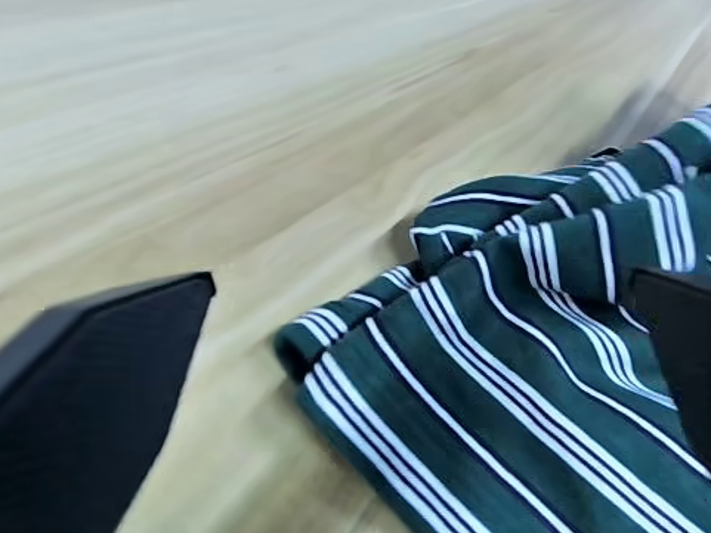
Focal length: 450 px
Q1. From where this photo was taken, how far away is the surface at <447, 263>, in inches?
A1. 6.8

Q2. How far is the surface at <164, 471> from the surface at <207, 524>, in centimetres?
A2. 1.7

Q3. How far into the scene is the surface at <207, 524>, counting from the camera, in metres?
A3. 0.112

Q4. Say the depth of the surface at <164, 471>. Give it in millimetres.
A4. 118

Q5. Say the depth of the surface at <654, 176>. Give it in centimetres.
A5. 17.8

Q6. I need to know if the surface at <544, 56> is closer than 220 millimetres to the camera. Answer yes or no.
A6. no

